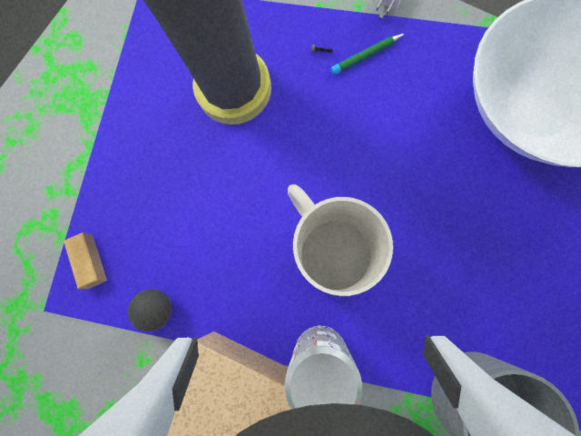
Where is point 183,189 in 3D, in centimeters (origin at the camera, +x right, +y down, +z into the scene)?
(-12.3, -3.3, 41.7)

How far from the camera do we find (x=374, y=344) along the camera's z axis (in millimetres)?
372

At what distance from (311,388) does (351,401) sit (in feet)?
0.091

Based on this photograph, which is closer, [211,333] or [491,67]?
[211,333]

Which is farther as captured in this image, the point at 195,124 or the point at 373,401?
the point at 195,124

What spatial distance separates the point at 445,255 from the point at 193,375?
0.276m

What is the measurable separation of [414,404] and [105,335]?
33.3 centimetres

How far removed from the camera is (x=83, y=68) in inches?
17.97

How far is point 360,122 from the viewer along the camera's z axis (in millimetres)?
417

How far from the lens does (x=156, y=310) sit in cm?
35.6

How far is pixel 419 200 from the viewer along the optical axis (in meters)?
0.396

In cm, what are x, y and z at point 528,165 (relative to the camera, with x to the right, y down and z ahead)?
(26.0, -5.7, 39.4)

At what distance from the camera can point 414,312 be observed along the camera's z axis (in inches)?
14.77

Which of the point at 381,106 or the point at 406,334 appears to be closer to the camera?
the point at 406,334

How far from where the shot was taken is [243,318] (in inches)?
15.19

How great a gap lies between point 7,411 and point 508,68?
66.7 cm

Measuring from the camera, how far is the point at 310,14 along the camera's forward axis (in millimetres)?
447
